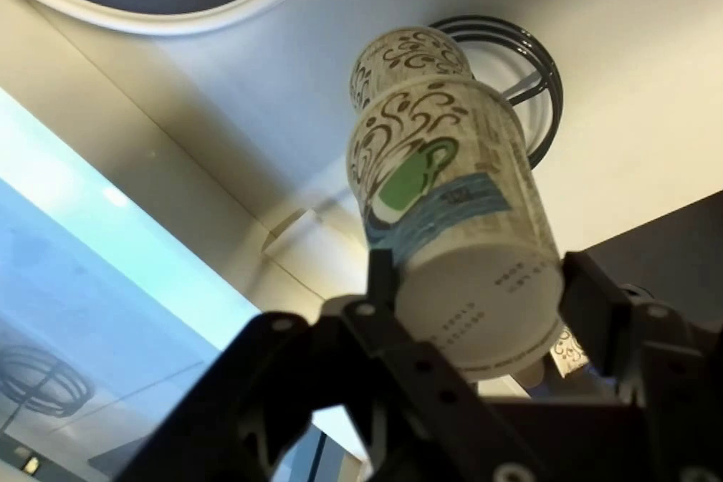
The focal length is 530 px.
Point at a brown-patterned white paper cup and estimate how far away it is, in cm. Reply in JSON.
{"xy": [438, 169], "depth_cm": 17.1}
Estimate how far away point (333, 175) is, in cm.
56.6
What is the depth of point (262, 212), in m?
0.615
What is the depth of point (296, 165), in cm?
56.7
